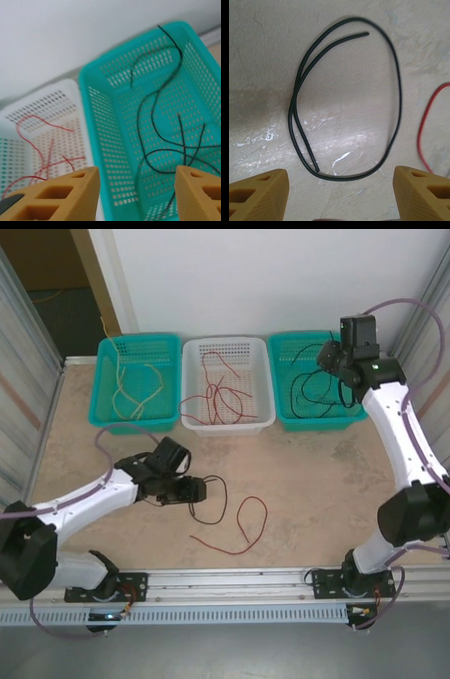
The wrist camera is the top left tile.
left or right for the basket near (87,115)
left

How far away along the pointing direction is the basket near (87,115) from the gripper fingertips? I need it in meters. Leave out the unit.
0.244

